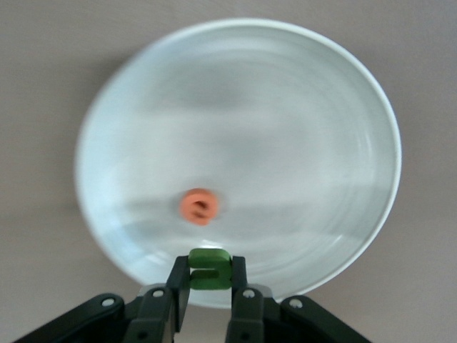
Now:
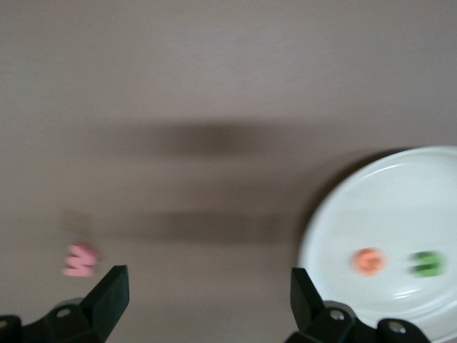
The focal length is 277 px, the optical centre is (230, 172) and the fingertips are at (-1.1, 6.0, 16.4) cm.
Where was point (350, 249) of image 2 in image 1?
[173, 192]
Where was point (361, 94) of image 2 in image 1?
out of view
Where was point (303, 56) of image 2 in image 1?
out of view
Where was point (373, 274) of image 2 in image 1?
[207, 221]
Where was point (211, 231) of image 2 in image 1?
out of view
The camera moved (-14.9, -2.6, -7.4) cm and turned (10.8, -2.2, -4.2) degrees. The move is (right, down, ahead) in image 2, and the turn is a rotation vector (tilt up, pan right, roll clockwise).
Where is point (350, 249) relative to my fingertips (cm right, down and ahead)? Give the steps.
Match in image 1: (173, 192)
Lens distortion: small
With the camera's turn undone = (173, 192) rotated by (-10.8, 2.2, 4.2) degrees = (179, 241)
Disparity in x = 179 − 350 = -171 px
Pixels from centre = 179 − 230 = -51 px
Depth = (focal length × move right − pixels from centre × move ahead) / disparity = (277 × (-14.9) − (-51) × (-7.4)) / (-171) = (-4127.3 − 377.4) / (-171) = -4504.7 / (-171) = 26.3 cm
Right of the camera = (x − centre x) × depth / focal length = (350 − 230) × 26.3 / 277 = 11.4 cm
Down from the camera = (y − centre y) × depth / focal length = (249 − 172) × 26.3 / 277 = 7.3 cm
From the fingertips = (right, down, depth) − fingertips = (11.4, 7.3, 26.3) − (-1.1, 6.0, 16.4) = (12.5, 1.3, 9.9) cm
If I closed now, would that point be between the fingertips? no
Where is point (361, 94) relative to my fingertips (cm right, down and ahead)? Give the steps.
Match in image 1: out of view, so can't triangulate
Estimated depth ≈ 23.3 cm
Right of the camera = (x − centre x) × depth / focal length = (361 − 230) × 23.3 / 277 = 11.0 cm
Down from the camera = (y − centre y) × depth / focal length = (94 − 172) × 23.3 / 277 = -6.6 cm
From the fingertips = (right, down, depth) − fingertips = (11.0, -6.6, 23.3) − (-1.1, 6.0, 16.4) = (12.1, -12.6, 6.9) cm
If I closed now, would that point be between the fingertips? no
